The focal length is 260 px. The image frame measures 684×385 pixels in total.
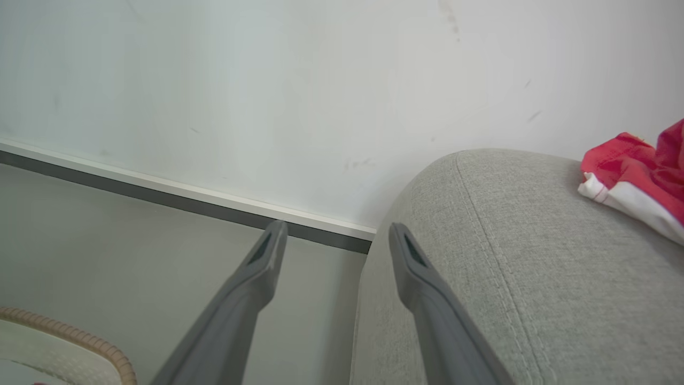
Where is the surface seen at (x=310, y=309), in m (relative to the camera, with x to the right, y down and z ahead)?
(-0.051, 0.168, 0.449)

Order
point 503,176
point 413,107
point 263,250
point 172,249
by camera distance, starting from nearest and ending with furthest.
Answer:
1. point 263,250
2. point 503,176
3. point 413,107
4. point 172,249

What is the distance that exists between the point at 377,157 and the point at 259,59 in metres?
0.227

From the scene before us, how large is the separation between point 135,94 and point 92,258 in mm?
285

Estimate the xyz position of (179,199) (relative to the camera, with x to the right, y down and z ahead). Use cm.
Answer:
(-34.1, -2.8, 55.1)

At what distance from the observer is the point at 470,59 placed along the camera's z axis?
1.082 ft

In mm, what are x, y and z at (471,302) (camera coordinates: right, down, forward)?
(71, 49, 139)

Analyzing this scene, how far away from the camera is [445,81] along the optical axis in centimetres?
35.0

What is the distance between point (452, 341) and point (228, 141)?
18.82 inches

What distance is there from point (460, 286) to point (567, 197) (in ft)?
0.347

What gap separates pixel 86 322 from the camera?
0.348 m

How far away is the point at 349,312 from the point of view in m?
0.462

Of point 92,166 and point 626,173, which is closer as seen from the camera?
point 626,173

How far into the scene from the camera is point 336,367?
0.387m

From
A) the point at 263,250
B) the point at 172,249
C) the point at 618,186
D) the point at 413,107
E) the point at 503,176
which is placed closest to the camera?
the point at 263,250

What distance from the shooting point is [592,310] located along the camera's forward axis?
11.2 centimetres

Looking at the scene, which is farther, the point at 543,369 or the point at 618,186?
the point at 618,186

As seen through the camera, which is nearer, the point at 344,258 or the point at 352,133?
the point at 352,133

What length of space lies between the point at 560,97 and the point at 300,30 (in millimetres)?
363

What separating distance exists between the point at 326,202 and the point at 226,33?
30.6 cm

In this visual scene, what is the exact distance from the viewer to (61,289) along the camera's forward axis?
372 mm

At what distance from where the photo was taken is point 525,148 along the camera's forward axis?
388mm

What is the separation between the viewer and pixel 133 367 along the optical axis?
322 mm
